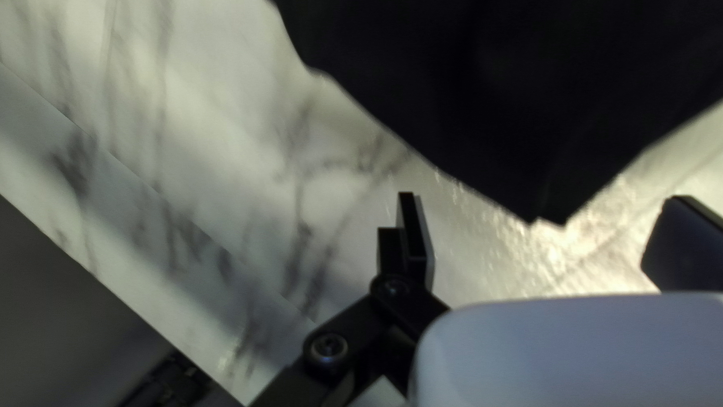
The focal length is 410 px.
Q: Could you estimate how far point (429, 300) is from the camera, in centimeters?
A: 9.8 cm.
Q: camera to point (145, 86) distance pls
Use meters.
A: 0.272 m.
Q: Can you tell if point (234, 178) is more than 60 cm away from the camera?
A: Nope.
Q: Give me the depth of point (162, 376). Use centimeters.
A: 39.0 cm.
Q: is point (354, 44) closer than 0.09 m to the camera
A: Nope.
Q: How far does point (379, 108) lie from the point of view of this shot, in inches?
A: 7.2 in.
